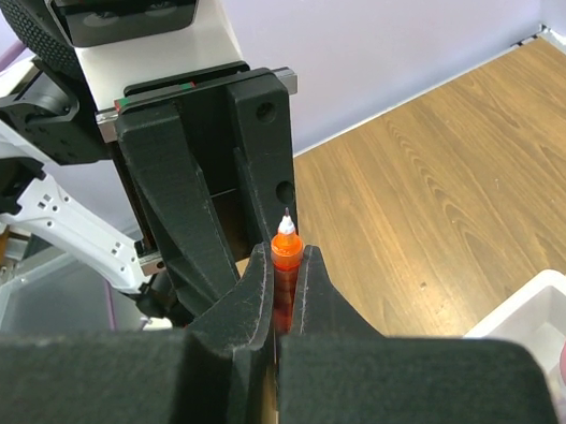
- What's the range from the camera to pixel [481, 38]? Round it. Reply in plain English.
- I'd say 31 inches.
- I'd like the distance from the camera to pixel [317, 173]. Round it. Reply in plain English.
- 31 inches.
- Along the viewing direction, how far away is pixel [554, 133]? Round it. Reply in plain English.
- It's 24 inches away.
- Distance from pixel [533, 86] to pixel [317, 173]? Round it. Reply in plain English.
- My estimate is 16 inches.
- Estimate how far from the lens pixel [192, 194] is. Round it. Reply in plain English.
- I'd estimate 6 inches.
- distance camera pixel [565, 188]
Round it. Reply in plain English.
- The depth is 22 inches.
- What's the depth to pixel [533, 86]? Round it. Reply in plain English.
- Maybe 27 inches.
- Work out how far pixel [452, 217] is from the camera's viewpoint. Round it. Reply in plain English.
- 24 inches, roughly.
